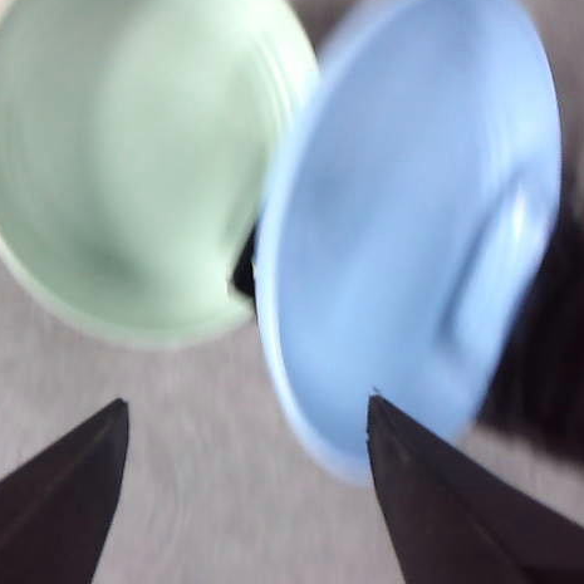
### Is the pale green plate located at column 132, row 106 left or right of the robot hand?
left

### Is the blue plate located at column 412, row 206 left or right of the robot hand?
right

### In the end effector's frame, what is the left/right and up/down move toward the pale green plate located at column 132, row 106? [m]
left 0.06 m; up 0.05 m

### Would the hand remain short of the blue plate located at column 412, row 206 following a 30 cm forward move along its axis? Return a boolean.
false

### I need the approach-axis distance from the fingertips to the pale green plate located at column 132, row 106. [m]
0.20 m

